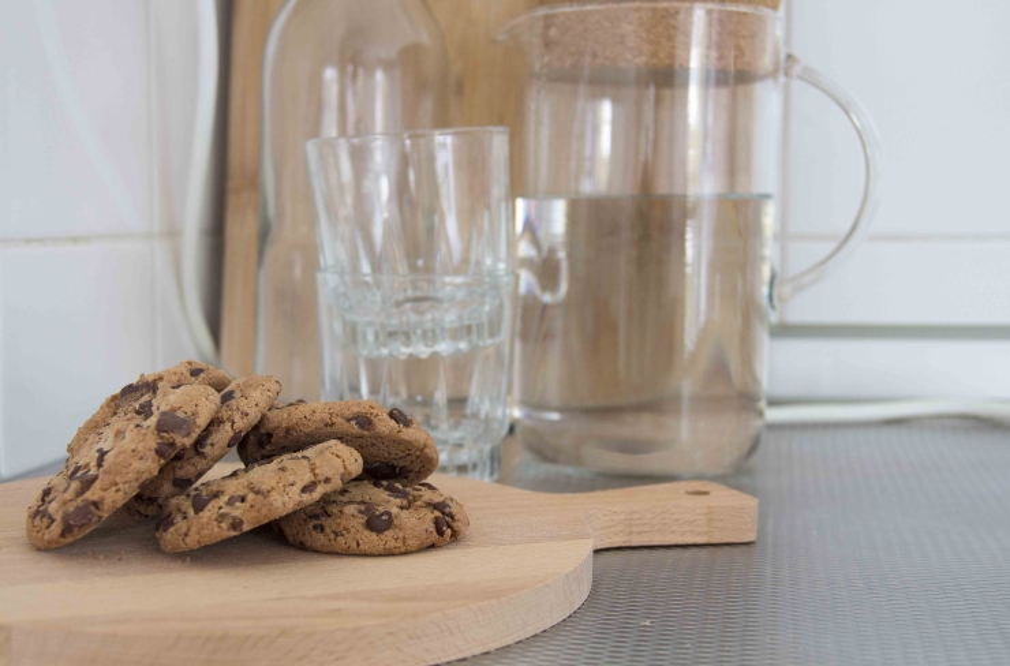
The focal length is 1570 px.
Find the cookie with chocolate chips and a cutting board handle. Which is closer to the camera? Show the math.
Cookie with chocolate chips: pixel (254, 497), depth: about 47.3 cm
Cutting board handle: pixel (666, 515), depth: about 55.4 cm
Comparison: 47.3 < 55.4
Closer to the camera: cookie with chocolate chips
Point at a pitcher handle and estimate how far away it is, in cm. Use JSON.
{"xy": [868, 187], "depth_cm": 68.3}
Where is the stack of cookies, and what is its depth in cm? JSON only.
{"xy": [277, 479], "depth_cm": 47.9}
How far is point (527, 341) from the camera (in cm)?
67.3
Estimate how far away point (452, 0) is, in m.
0.752
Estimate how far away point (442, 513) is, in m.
0.504
